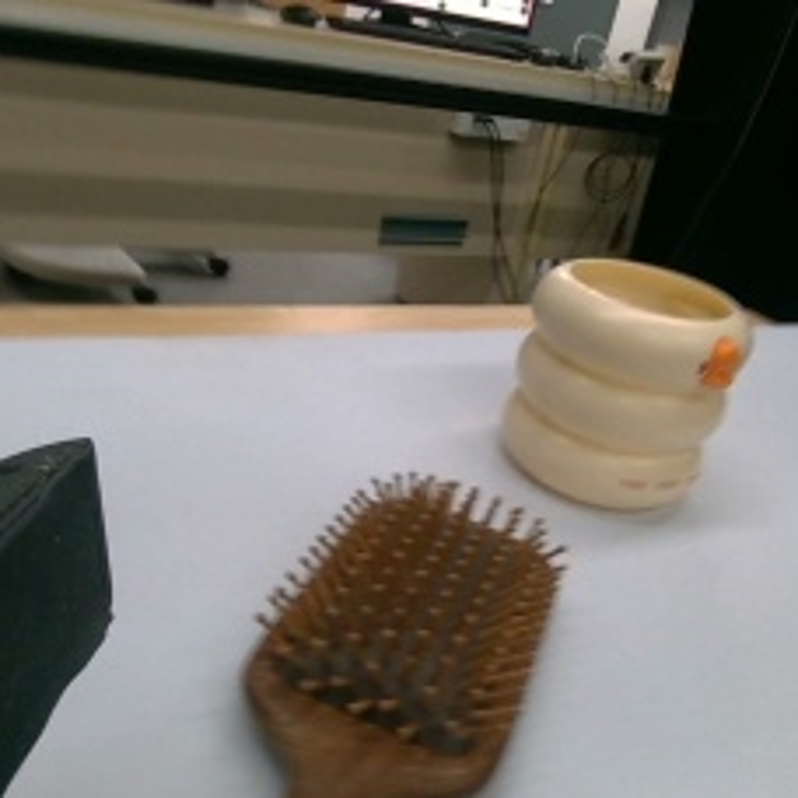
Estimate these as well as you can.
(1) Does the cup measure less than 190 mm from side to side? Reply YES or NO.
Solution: YES
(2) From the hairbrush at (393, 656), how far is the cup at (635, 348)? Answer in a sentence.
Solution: The actual distance between the hairbrush at (393, 656) and the cup at (635, 348) is close to 175 mm.
